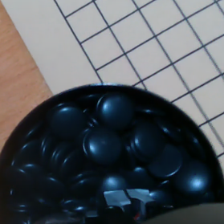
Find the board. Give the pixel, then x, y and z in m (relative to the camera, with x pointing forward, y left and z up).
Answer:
[186, 38], at (0.262, -0.051, 0.051)

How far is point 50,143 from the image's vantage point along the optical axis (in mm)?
211

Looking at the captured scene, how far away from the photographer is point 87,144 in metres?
0.209

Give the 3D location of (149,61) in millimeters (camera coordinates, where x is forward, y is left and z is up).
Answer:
(259, -25, 35)

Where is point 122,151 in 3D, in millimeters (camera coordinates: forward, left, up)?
(210, -6, -23)

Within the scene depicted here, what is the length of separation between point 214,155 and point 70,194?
0.082 meters

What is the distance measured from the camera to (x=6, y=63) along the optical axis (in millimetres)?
258

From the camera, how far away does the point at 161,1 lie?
265 millimetres

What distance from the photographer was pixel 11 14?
0.861ft

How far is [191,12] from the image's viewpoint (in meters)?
0.264

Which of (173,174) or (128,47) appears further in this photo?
(128,47)

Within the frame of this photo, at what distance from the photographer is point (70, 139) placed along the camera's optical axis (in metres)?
0.210

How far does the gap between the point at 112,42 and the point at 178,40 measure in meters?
0.045

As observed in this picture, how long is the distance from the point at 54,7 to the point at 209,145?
0.145 meters

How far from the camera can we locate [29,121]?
0.689 feet

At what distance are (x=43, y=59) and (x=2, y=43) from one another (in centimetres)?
3.3
